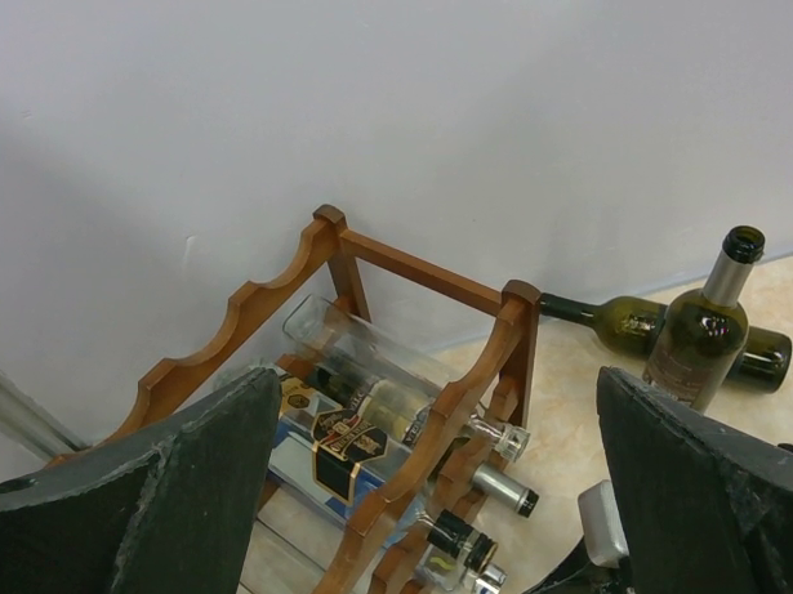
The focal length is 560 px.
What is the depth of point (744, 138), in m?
0.640
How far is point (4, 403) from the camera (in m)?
0.598
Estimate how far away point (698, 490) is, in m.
0.092
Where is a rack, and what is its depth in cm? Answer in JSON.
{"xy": [333, 245], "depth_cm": 53.9}
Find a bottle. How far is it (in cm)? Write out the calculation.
Pixel: (702, 338)
Endpoints: (682, 295), (747, 331)
Apparent size = √((747 − 682)² + (331 − 295)²) = 74 px
Actual size ≈ 6.5 cm
Depth = focal length × actual size / apparent size = 560 × 6.5 / 74 = 49.2 cm
